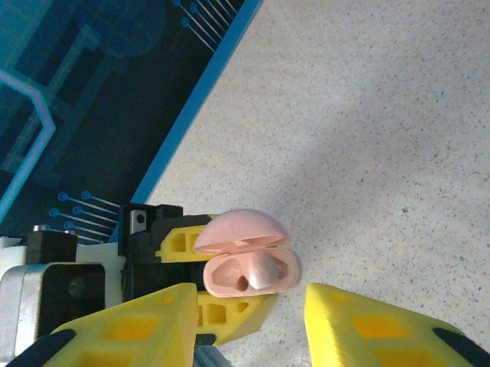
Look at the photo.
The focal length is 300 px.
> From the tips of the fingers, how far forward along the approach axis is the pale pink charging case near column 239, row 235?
0.042 m.
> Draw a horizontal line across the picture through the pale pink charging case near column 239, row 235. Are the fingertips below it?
Yes.
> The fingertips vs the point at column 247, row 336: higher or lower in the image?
Higher.
